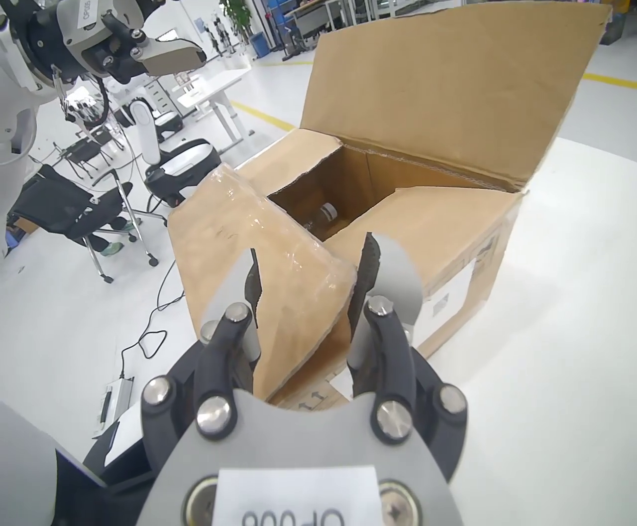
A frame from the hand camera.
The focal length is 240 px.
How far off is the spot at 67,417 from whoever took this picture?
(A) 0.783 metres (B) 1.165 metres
B
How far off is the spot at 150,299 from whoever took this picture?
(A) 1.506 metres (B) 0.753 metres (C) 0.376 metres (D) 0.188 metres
A
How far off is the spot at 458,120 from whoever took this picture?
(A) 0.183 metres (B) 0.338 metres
A
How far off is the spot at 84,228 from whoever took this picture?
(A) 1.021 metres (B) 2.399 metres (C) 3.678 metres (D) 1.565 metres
D
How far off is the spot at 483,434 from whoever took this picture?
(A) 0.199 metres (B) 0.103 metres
A
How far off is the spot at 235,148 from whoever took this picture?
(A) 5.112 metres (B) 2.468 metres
B
